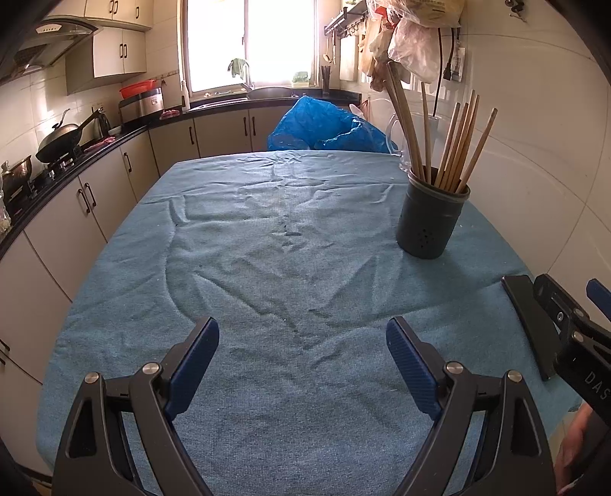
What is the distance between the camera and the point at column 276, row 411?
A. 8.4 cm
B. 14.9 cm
B
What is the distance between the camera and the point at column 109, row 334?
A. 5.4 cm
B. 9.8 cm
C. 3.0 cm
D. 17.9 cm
D
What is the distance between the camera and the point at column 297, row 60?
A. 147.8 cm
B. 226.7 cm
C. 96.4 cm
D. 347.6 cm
A
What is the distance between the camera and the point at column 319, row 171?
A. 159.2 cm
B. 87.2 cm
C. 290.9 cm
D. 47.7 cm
D
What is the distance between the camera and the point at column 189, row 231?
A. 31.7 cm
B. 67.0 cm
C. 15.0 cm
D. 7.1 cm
A
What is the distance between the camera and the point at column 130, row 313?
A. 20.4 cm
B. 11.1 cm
A
